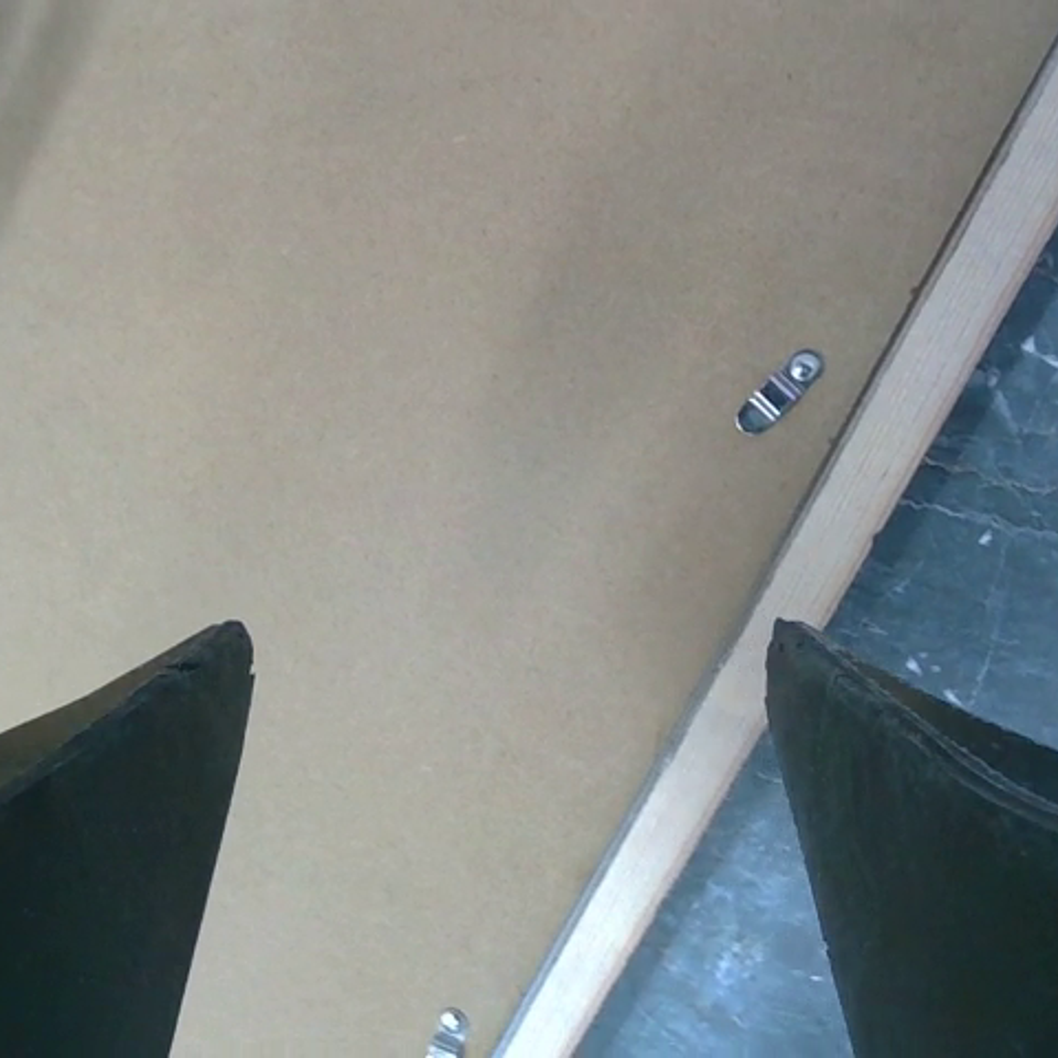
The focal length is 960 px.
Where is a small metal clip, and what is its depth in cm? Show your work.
Pixel: (768, 402)
Edges: (741, 430), (819, 352)
Apparent size = √((819 - 741)² + (430 - 352)²) = 110 px
Real size ≈ 2.4 cm
Distance = focal length × real size / apparent size = 960 × 2.4 / 110 = 20.9 cm
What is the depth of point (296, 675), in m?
0.27
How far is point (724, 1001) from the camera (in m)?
0.24
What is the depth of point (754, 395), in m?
0.22
